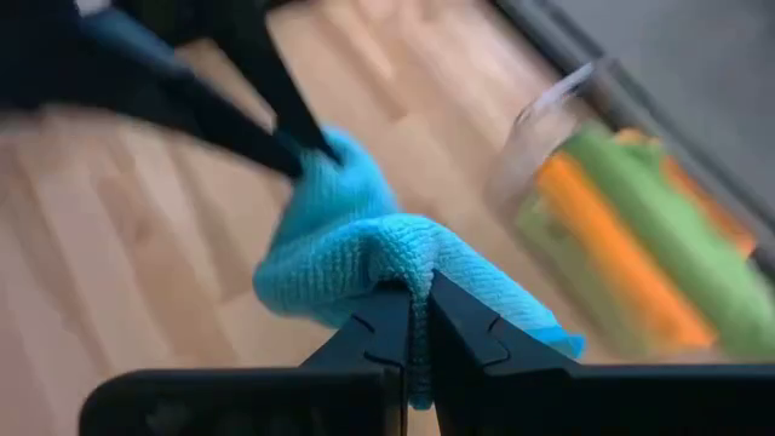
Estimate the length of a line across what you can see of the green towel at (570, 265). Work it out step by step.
Real size ≈ 16.2 cm
Endpoints: (522, 206), (643, 354)
Size in pixels = √((643 - 522)² + (354 - 206)²) = 191 px
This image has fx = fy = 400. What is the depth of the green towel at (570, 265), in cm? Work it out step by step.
Depth = focal length × real size / size in pixels = 400 × 16.2 / 191 = 33.9 cm
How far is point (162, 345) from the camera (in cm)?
32.3
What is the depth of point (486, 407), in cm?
6.0
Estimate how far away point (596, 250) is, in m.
0.29
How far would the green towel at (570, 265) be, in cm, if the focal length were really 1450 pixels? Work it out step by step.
Depth = focal length × real size / size in pixels = 1450 × 16.2 / 191 = 123.0 cm
